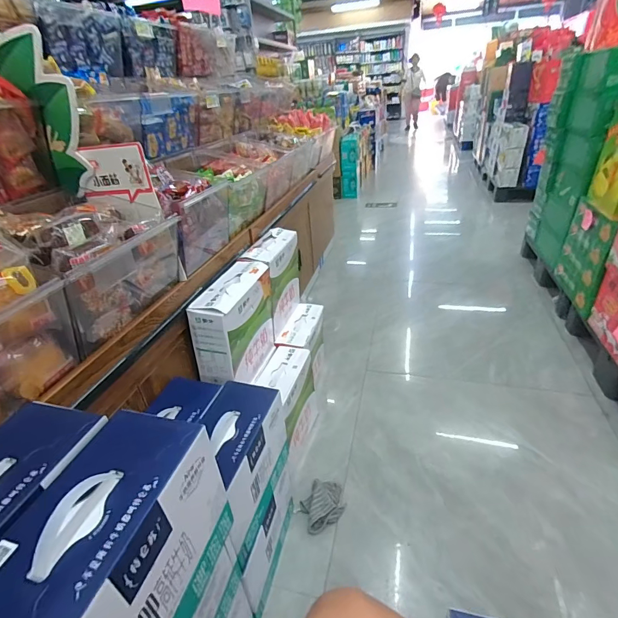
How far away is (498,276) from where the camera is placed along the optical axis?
204.6 cm

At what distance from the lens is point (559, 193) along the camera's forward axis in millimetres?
1653

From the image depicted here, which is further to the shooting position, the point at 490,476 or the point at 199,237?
the point at 490,476

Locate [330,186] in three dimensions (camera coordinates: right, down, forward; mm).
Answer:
(119, -694, 2065)

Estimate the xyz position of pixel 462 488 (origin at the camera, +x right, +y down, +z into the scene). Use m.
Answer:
(0.410, 0.479, 0.973)

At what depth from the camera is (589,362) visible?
1310 millimetres

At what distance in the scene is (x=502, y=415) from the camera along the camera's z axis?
3.828 ft

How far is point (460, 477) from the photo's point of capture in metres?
1.003

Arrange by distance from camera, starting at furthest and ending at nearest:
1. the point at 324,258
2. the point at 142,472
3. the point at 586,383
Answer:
the point at 324,258 → the point at 586,383 → the point at 142,472

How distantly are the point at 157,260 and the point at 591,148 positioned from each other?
1.650 m

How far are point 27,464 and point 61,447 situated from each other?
3.5 cm

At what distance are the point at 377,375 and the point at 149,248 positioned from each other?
0.942m

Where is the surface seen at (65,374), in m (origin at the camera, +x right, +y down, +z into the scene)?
(-0.386, 0.105, 0.580)

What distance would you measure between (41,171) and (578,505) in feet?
4.767

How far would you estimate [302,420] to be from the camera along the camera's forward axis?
1.116 m

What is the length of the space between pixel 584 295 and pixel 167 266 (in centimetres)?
145.4

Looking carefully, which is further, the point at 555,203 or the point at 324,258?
the point at 324,258

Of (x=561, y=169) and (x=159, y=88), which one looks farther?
(x=561, y=169)

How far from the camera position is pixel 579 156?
149.7 centimetres

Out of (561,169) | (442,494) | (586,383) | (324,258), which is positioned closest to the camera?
(442,494)

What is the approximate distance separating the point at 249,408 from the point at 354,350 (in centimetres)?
79.9

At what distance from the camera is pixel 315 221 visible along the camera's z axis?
1838mm

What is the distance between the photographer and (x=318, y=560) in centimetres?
87.5
